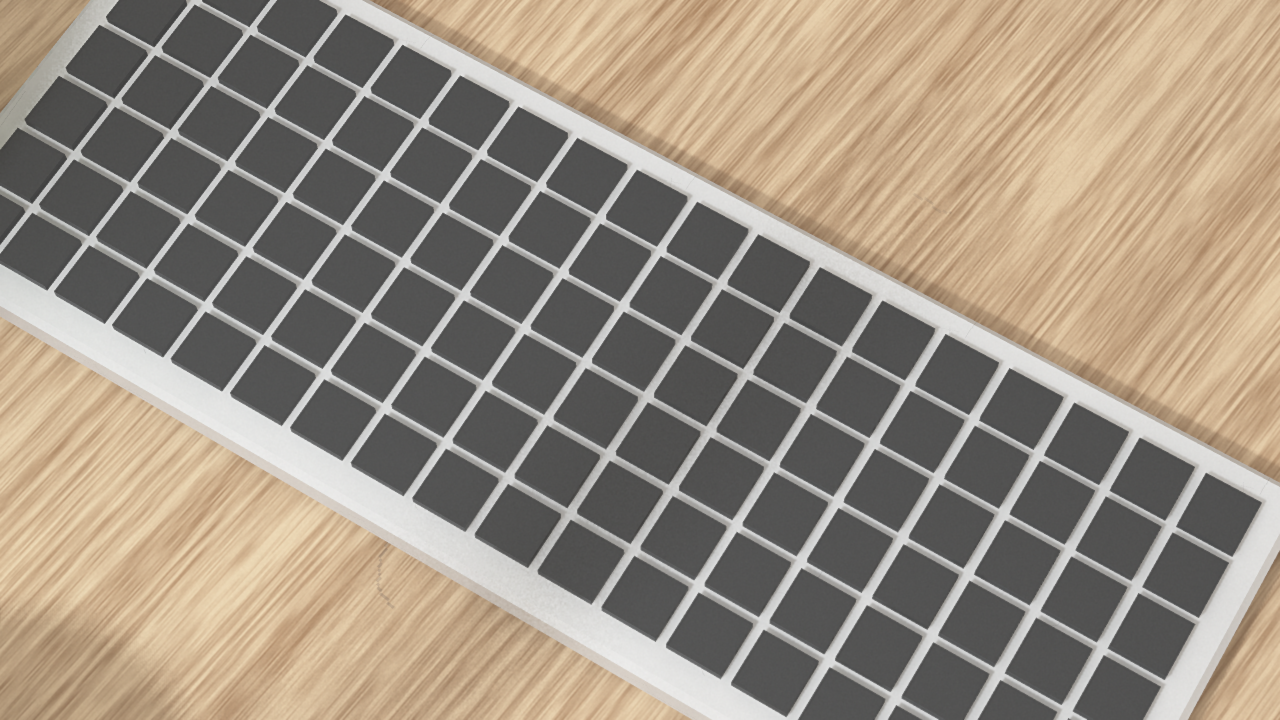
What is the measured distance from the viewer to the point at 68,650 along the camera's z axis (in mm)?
691

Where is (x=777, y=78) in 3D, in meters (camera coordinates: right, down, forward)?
(0.039, -0.079, 0.757)

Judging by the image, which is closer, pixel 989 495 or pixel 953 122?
pixel 989 495

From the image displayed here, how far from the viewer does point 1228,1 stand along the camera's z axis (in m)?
0.77

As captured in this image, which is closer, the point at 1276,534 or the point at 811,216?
the point at 1276,534

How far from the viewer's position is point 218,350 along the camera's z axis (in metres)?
0.71

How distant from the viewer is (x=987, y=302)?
0.73m

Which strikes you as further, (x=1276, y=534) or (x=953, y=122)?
(x=953, y=122)

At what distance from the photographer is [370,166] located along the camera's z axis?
0.73 meters

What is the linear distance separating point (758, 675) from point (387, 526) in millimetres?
103

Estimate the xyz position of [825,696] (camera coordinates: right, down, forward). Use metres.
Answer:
(0.046, 0.084, 0.666)

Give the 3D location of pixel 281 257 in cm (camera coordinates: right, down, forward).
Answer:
(-9.6, -2.7, 71.7)

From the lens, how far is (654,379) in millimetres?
704

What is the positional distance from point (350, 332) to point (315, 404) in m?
0.02

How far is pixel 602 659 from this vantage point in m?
0.68

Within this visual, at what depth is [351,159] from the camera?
73.2cm

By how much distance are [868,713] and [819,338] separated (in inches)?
4.08

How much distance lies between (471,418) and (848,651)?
4.53 inches

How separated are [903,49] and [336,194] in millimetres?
166

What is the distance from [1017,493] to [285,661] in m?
0.19

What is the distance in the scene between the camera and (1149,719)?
665 mm
